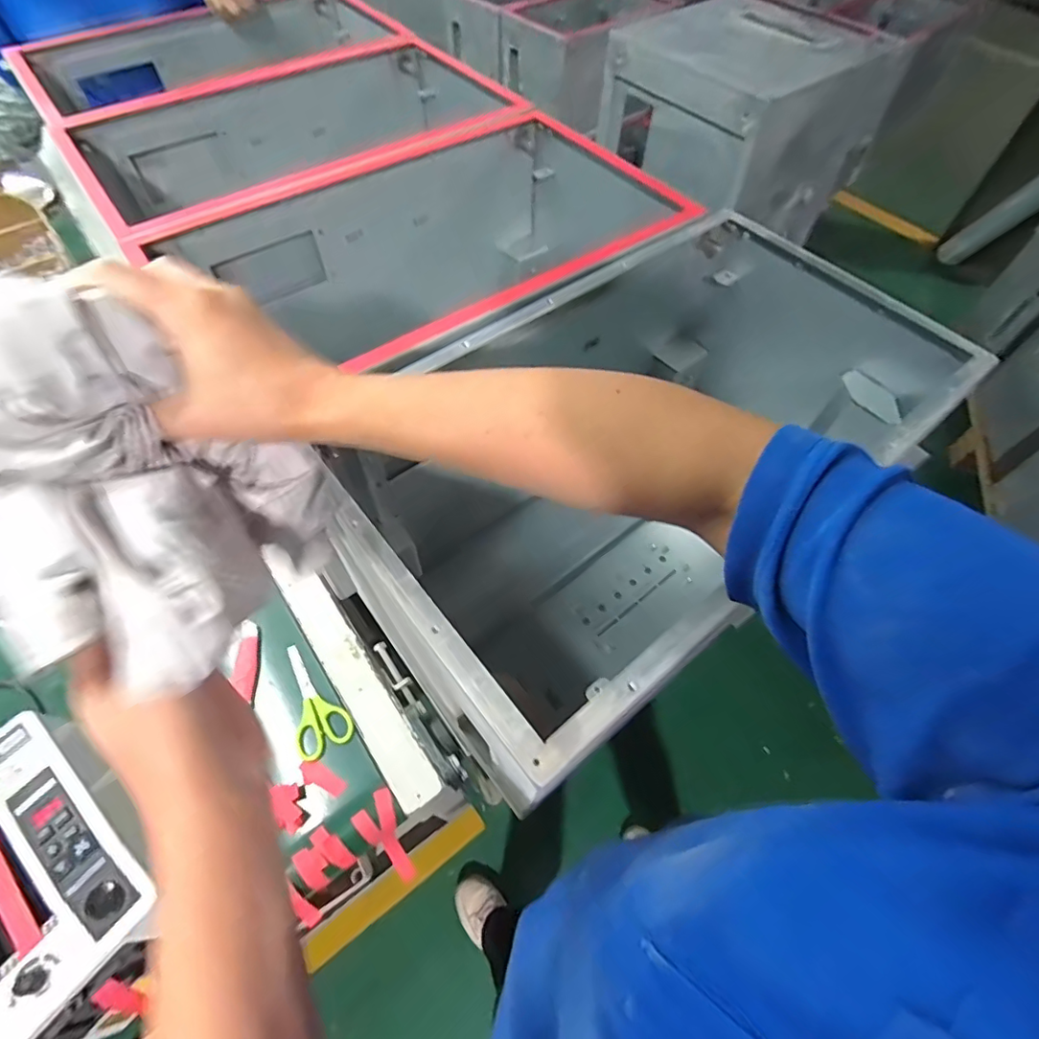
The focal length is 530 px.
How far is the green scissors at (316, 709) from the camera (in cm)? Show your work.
Edge pixels: (295, 645), (307, 762)
True span across the view ≈ 13.1 cm
Span in the image = √((307 − 295)² + (762 − 645)²) = 118 px
Distance = focal length × true span / span in the image = 530 × 13.1 / 118 = 58.8 cm
